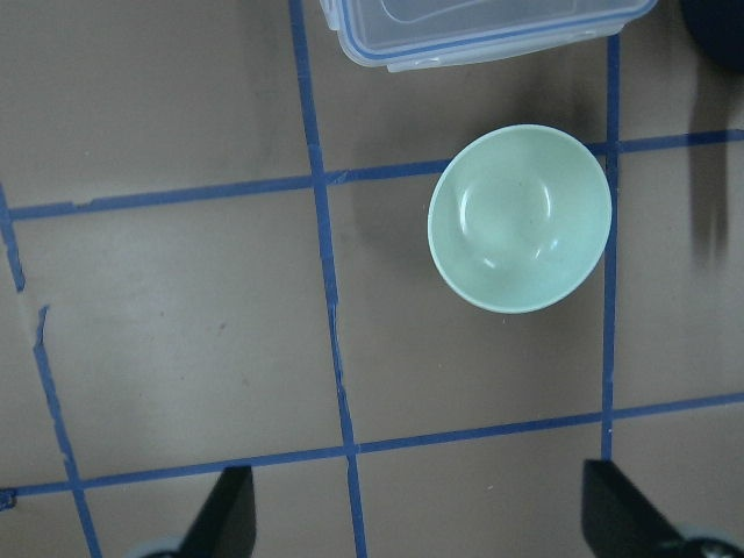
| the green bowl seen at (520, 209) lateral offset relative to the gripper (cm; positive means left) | -10.6 |
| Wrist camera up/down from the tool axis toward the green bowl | up |
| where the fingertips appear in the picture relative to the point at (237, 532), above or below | above |
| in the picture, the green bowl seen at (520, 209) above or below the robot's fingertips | above |
